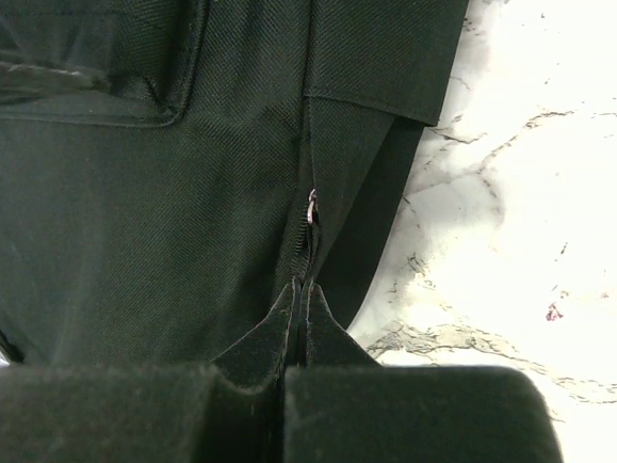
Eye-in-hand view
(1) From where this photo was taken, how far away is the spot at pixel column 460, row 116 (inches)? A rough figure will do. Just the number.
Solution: 8
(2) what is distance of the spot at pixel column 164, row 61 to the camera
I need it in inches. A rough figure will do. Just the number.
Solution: 6
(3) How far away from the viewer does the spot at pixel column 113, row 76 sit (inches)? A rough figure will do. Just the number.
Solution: 6
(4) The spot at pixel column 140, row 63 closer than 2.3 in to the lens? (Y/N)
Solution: N
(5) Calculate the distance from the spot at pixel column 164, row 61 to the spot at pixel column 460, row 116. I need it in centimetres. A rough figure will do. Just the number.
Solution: 14
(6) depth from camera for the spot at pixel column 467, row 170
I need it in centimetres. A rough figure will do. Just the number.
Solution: 21
